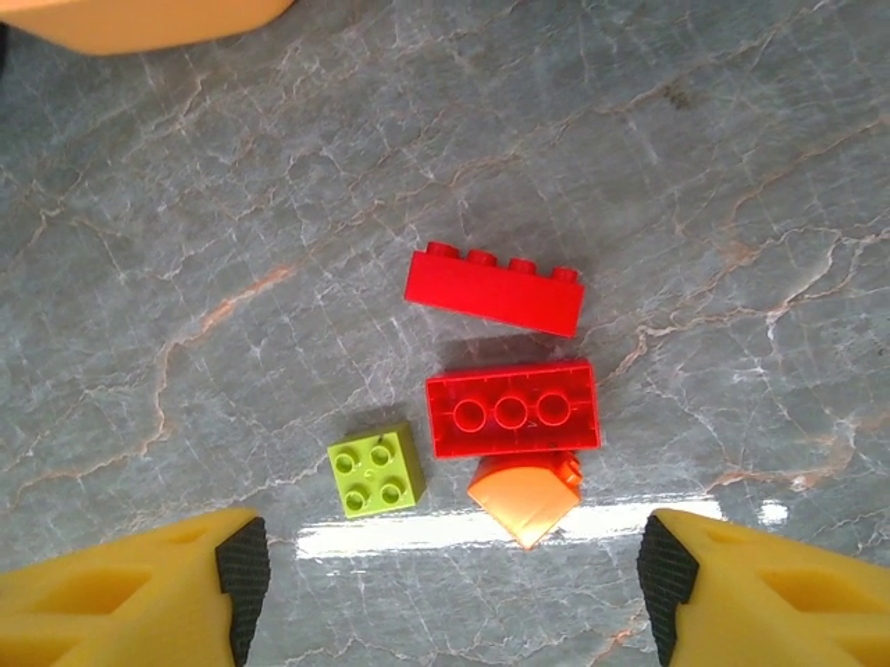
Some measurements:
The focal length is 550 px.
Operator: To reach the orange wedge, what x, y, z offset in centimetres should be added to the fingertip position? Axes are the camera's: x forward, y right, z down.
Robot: (10.5, 2.7, 2.7)
